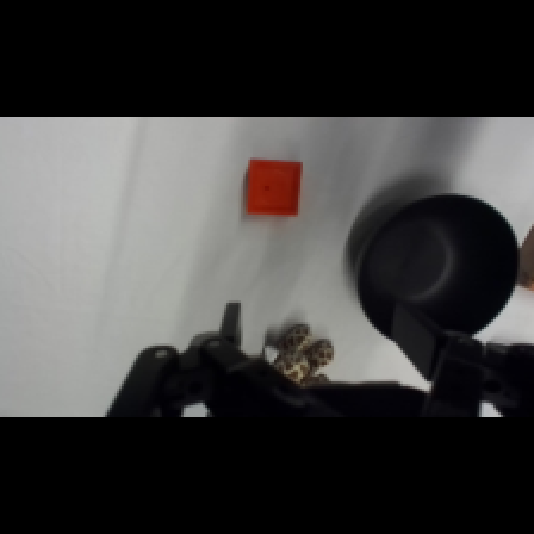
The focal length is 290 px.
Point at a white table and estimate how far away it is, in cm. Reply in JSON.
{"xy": [108, 239], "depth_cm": 36.7}
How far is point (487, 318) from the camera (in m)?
0.325
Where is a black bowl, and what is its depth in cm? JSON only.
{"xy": [437, 263], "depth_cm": 37.1}
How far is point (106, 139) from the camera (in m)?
0.337
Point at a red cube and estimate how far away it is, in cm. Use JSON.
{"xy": [272, 187], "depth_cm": 30.5}
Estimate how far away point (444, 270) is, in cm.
37.3
